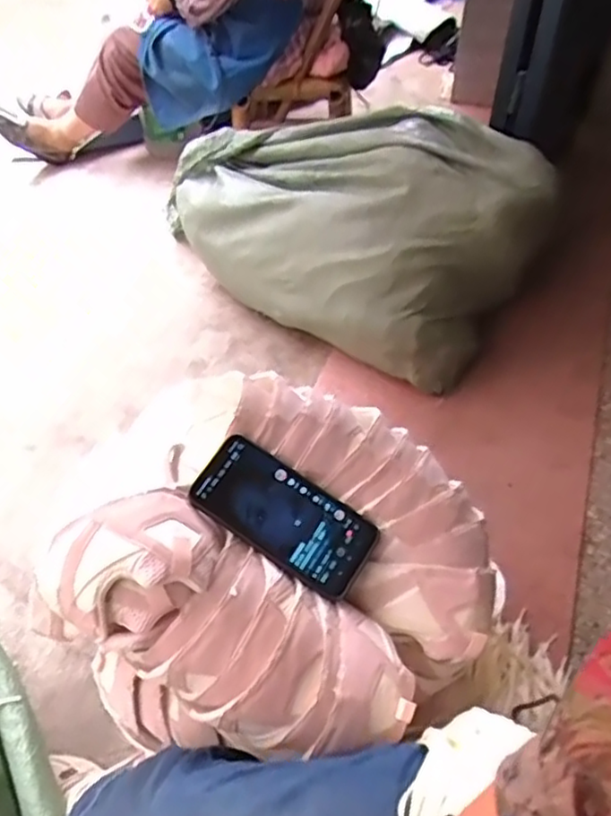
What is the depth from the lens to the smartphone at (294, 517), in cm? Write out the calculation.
Opposite edges: (204, 467), (360, 572)
Actual size across the view ≈ 16.8 cm
Size in pixels = sqrt((360 - 204)^2 + (572 - 467)^2) = 188 px
Focal length ≈ 650 px
Depth = focal length * actual size / size in pixels = 650 * 16.8 / 188 = 58.1 cm
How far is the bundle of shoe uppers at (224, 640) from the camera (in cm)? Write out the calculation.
Opposite edges: (69, 523), (398, 740)
Actual size across the view ≈ 33.0 cm
Size in pixels = sqrt((398 - 69)^2 + (740 - 523)^2) = 394 px
Depth = focal length * actual size / size in pixels = 650 * 33.0 / 394 = 54.4 cm
